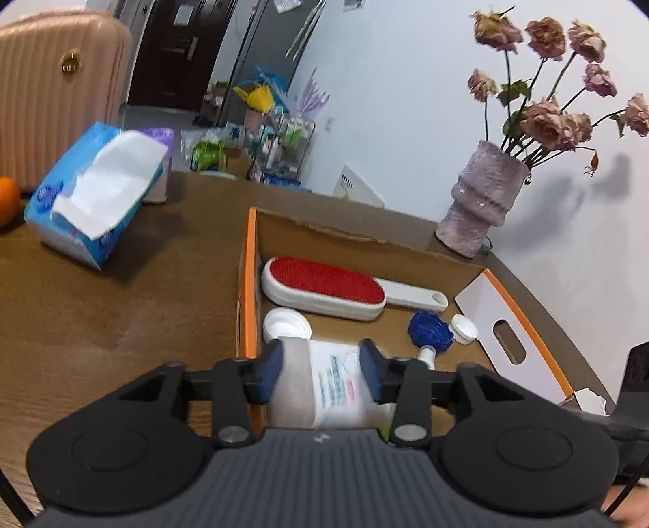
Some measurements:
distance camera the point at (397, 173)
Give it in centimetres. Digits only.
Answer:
116
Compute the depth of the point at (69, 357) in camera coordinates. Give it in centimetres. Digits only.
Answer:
16
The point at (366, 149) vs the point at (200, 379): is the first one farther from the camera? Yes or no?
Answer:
yes
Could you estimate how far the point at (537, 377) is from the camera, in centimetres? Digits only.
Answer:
27
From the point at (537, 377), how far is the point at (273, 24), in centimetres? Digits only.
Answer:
302
